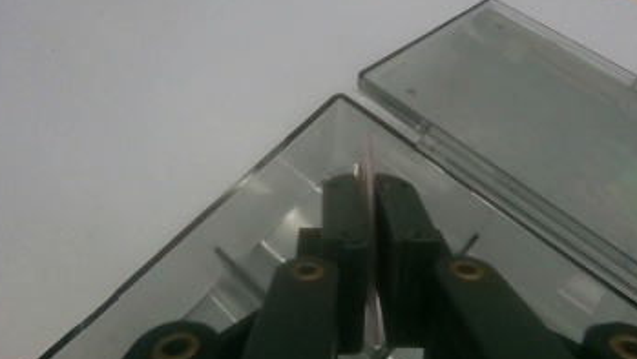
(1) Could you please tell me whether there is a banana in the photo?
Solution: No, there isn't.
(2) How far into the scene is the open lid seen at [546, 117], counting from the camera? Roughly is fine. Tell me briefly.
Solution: 0.18m.
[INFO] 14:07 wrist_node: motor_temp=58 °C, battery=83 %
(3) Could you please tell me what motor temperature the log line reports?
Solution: The log line reports a motor temperature of 58 °C.
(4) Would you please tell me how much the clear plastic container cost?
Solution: I'm sorry, but I can't tell its price from the photo.
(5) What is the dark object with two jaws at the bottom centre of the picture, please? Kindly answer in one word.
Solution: Gripper
